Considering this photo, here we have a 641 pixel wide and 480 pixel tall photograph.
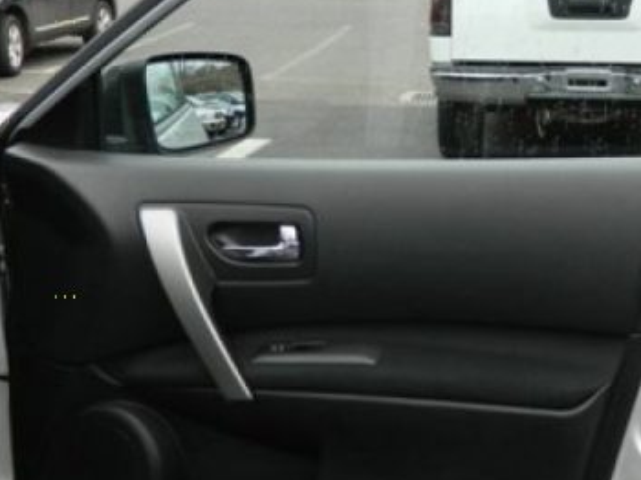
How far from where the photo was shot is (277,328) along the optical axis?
1.93 meters

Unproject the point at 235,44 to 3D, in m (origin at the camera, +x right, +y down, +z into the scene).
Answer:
(-0.17, -0.40, 2.23)

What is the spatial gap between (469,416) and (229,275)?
1.60 ft

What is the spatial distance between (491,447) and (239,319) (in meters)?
0.50

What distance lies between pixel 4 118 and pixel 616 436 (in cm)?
130

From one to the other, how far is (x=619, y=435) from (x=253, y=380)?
2.09 feet

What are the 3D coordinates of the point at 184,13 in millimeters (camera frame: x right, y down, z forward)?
(-246, -411, 1978)

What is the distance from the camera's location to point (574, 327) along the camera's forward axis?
70.9 inches

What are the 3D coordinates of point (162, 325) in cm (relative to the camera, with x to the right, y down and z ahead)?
(-28, 15, 196)

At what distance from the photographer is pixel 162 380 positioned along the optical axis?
1.97 m

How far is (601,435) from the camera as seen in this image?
1.78 meters

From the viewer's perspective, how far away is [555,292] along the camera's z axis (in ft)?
5.93

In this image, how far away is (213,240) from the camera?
196 centimetres

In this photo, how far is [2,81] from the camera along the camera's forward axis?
11.4 m

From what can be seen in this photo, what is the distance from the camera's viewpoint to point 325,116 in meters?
2.14

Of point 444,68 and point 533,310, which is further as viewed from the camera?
point 444,68

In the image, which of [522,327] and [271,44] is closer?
[522,327]

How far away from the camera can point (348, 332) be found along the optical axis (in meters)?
1.91

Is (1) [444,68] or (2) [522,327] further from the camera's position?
(1) [444,68]

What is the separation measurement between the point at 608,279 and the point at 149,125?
0.91 meters

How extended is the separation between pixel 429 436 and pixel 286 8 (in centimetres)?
95
